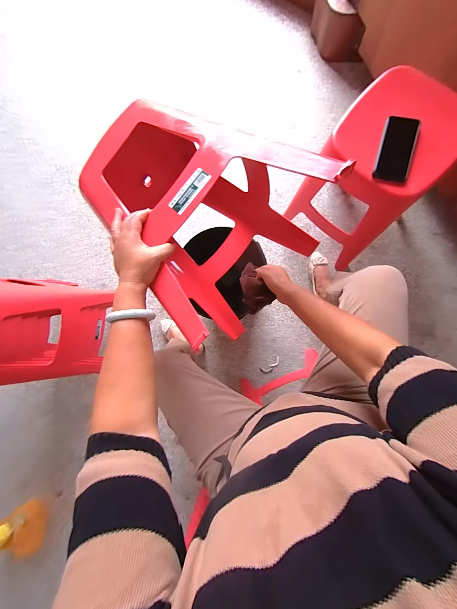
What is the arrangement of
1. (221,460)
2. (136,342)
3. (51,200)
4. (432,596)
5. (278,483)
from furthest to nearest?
(51,200), (221,460), (136,342), (278,483), (432,596)

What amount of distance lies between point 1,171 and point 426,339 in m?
2.282

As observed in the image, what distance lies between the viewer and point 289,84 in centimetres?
112.1

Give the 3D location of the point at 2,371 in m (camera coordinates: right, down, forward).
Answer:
(-0.621, 0.183, 0.618)

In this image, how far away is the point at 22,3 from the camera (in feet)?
4.151

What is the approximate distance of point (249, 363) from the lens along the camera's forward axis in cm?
102.3

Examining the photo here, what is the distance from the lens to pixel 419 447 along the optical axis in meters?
0.205

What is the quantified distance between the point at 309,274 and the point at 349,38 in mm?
998

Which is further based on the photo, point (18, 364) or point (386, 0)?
point (386, 0)

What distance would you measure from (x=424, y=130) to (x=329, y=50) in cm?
87.4

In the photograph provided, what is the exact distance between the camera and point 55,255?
1190 millimetres

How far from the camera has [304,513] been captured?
207 mm

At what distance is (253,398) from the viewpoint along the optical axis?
0.877m

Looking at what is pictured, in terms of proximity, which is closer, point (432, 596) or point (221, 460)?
point (432, 596)

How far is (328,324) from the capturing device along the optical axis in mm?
408

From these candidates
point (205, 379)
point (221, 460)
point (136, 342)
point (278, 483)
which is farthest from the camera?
point (205, 379)

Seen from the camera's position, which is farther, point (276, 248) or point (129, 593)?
point (276, 248)

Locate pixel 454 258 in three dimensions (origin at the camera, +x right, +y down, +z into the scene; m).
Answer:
(0.924, -0.187, 0.920)

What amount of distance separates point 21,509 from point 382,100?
212.9 cm

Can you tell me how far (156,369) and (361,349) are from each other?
0.446 meters

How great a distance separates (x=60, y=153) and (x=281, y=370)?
1.588 metres

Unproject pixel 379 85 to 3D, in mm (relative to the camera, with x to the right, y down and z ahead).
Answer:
(379, -549, 563)

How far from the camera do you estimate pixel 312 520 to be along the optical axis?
0.654 feet
